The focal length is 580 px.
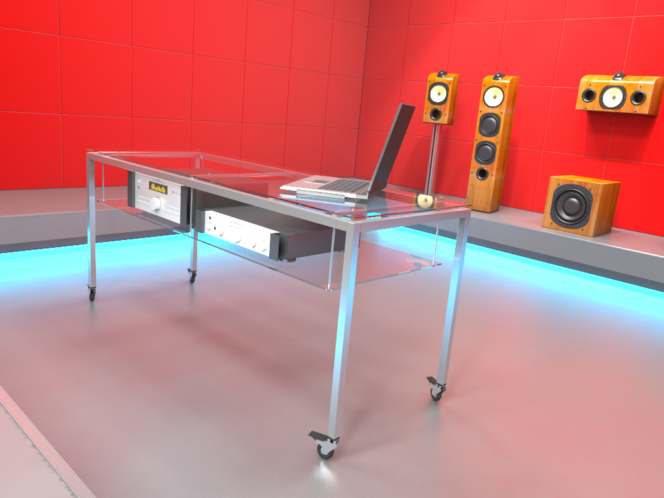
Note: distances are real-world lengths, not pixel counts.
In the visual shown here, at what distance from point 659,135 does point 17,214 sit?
4.15 meters

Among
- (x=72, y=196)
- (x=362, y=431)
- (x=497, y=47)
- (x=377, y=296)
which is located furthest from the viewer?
(x=497, y=47)

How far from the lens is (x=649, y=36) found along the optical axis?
13.2ft

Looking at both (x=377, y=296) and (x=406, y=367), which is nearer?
(x=406, y=367)

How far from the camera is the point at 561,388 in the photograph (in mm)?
2154

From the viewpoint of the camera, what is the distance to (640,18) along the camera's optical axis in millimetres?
4046

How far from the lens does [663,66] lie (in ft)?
13.1

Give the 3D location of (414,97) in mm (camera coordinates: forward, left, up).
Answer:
(5452, -778, 1435)

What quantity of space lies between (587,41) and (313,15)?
2.34m

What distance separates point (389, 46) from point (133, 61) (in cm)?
253

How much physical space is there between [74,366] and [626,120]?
13.0 feet

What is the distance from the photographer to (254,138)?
5.05 m

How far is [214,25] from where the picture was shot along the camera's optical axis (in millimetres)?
4525

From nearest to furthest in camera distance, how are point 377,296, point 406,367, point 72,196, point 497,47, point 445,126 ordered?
point 406,367 → point 377,296 → point 72,196 → point 497,47 → point 445,126

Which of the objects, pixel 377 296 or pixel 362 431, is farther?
pixel 377 296

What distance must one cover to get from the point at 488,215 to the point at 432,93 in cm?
111

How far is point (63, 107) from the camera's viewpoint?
3.86 metres

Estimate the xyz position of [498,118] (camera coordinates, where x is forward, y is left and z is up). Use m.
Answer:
(4.30, -1.25, 0.98)

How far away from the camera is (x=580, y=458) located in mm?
1707

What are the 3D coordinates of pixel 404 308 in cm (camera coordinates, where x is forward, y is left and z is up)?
(289, -37, -30)

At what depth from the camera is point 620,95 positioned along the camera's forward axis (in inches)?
157

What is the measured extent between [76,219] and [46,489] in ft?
8.31

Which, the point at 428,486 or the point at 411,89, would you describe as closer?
the point at 428,486
